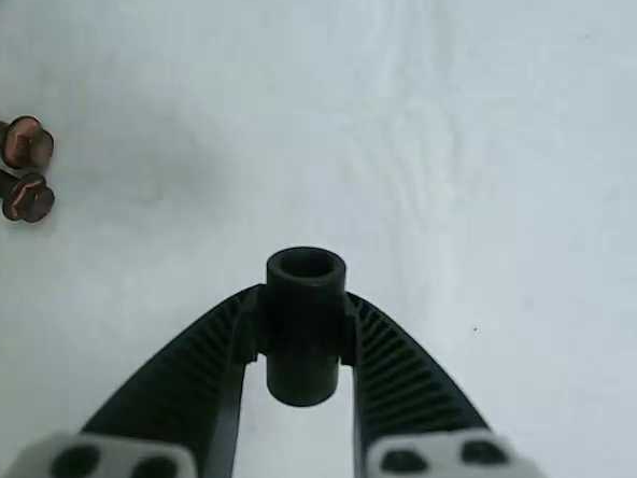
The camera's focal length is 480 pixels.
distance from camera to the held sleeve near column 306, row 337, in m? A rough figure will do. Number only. 0.12
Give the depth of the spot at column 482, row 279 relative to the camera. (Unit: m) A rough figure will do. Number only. 0.20
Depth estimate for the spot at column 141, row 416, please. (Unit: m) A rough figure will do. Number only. 0.09
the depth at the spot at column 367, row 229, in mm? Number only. 199
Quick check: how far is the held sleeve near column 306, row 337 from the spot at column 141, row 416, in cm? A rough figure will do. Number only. 4
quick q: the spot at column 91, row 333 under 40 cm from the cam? Yes.
